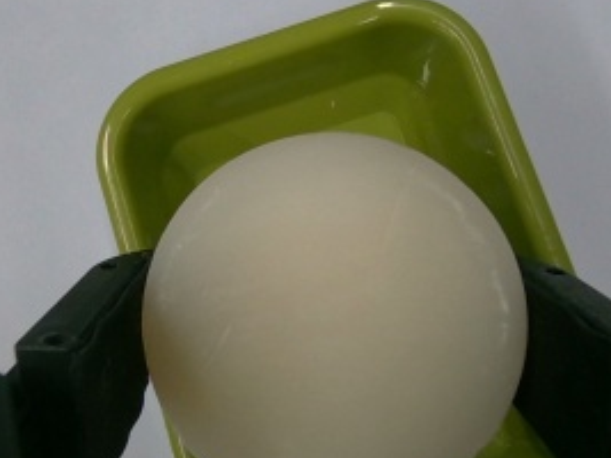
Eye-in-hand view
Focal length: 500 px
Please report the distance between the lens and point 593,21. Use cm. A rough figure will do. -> 15
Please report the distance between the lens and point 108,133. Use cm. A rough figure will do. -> 11
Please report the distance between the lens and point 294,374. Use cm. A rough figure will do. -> 7
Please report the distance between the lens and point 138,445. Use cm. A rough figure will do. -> 13
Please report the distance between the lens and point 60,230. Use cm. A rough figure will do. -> 14
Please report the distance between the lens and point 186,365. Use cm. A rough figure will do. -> 7
